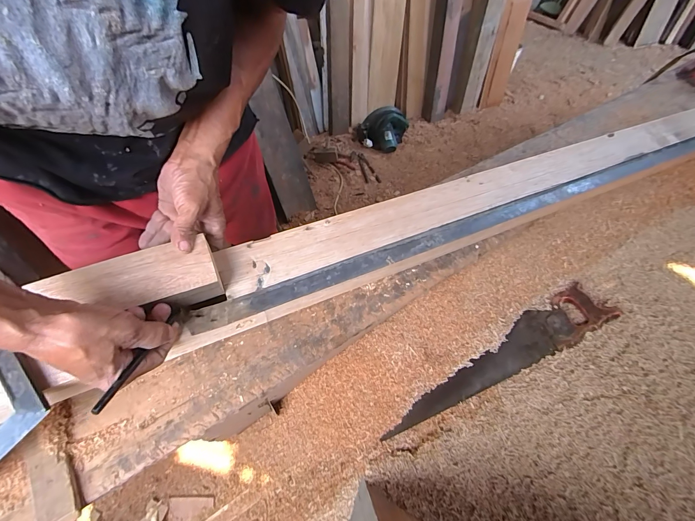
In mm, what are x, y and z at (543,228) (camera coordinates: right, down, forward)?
(453, -74, 717)

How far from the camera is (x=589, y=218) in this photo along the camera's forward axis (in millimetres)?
729

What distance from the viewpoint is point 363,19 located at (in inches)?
57.96

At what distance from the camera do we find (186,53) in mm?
239

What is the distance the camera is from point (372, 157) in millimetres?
1566

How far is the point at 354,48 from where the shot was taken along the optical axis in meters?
1.533

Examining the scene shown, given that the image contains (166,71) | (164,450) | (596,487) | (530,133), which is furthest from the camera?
(530,133)

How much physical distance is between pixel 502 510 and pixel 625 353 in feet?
1.164

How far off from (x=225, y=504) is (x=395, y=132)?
5.244 feet

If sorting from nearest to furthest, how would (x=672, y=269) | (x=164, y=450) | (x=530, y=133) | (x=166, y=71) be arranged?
(x=166, y=71) → (x=164, y=450) → (x=672, y=269) → (x=530, y=133)

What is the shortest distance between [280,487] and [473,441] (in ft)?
1.406

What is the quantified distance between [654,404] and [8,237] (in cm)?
133.0

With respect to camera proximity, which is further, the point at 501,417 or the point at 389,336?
the point at 389,336

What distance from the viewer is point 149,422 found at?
1.237 ft

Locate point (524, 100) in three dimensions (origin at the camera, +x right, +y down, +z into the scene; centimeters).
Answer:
(114.9, -104.2, 201.2)

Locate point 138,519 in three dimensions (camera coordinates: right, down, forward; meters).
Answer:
(-0.457, 0.566, 0.677)

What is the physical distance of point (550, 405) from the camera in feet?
1.801

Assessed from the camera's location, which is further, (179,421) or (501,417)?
(501,417)

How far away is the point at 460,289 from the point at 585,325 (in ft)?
0.819

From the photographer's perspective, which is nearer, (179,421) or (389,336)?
(179,421)

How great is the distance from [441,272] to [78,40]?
500 mm

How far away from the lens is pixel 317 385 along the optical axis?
2.261ft

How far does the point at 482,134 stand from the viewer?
1759 millimetres
